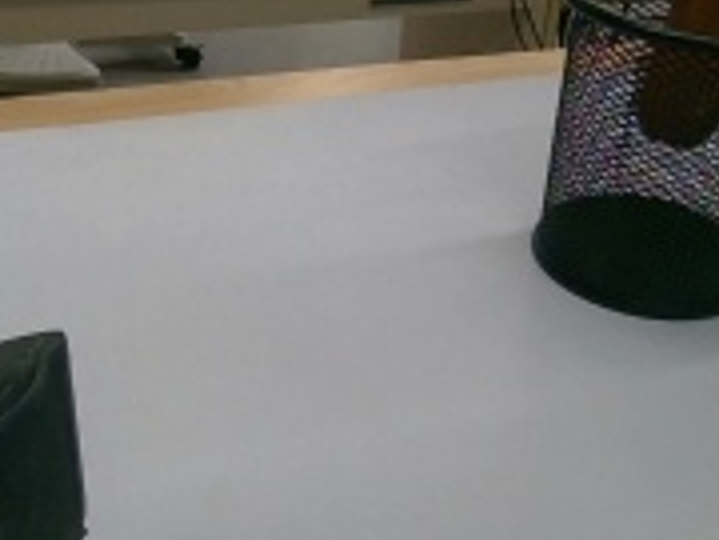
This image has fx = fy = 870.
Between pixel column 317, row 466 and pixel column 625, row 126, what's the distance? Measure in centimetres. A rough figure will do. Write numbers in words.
fourteen centimetres
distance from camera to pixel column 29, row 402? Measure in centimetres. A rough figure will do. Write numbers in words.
eight centimetres
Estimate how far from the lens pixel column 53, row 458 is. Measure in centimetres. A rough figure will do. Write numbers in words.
nine centimetres
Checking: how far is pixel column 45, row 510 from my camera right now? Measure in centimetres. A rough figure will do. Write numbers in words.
eight centimetres
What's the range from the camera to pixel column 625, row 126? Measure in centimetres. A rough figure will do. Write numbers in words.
twenty-seven centimetres
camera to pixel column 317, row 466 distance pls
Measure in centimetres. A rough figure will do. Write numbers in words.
twenty-three centimetres
